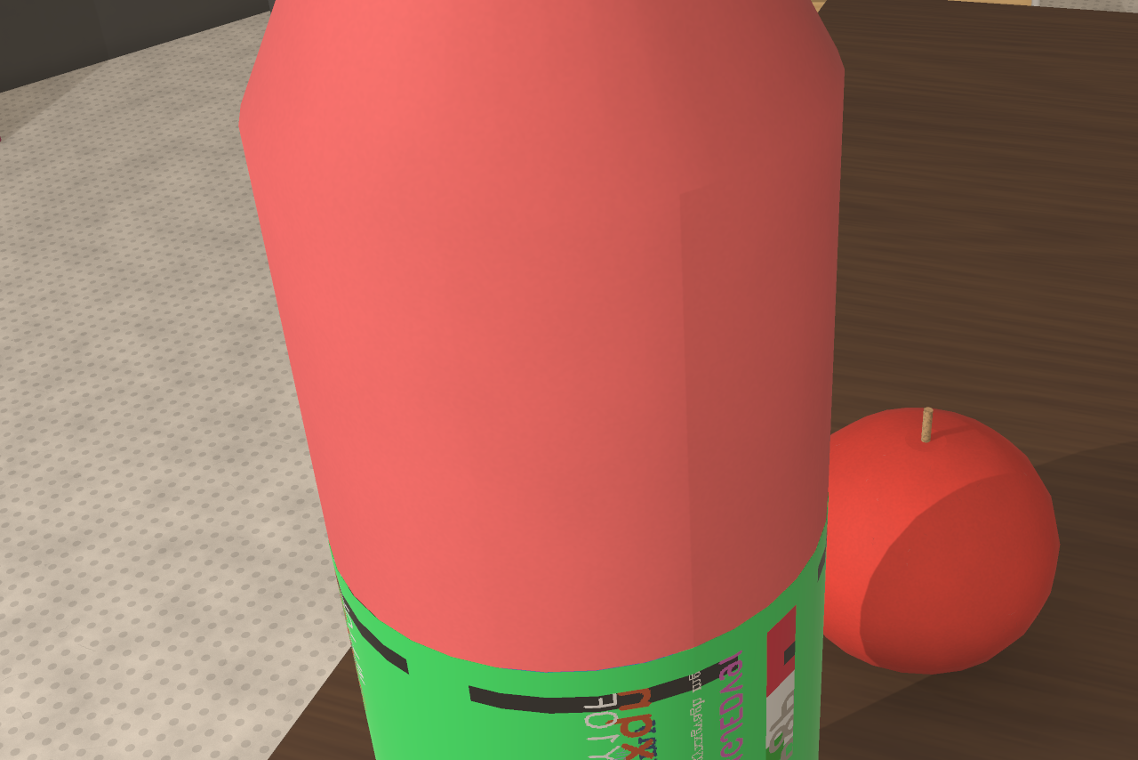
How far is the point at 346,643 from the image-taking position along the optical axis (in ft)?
4.501

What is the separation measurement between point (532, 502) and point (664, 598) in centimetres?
2.8

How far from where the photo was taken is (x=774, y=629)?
22.9 centimetres

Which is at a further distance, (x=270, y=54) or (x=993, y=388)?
(x=993, y=388)

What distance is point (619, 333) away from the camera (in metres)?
0.183

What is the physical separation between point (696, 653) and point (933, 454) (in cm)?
18.8

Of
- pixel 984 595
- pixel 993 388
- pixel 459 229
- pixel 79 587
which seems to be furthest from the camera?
pixel 79 587

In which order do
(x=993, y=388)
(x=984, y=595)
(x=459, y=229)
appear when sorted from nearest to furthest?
1. (x=459, y=229)
2. (x=984, y=595)
3. (x=993, y=388)

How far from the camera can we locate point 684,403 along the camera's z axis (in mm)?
193

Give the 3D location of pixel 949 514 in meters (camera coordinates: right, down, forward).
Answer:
(0.101, 0.036, 0.376)

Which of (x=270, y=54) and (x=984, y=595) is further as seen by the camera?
(x=984, y=595)

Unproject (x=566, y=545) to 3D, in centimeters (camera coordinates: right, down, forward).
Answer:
(0.0, 2.3, 20.2)

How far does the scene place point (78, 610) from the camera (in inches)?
56.68

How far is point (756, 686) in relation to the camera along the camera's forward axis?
23.2 cm

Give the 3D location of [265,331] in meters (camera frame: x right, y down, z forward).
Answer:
(-0.397, -0.063, 1.863)

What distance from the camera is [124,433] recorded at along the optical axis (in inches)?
66.61

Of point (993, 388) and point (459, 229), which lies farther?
point (993, 388)

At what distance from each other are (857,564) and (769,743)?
14.7 cm

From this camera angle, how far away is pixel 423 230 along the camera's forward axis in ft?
0.578

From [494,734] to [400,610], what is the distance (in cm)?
2.6

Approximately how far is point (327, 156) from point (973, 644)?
0.875ft

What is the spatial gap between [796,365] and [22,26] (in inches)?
106.13

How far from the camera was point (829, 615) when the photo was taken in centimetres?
39.5
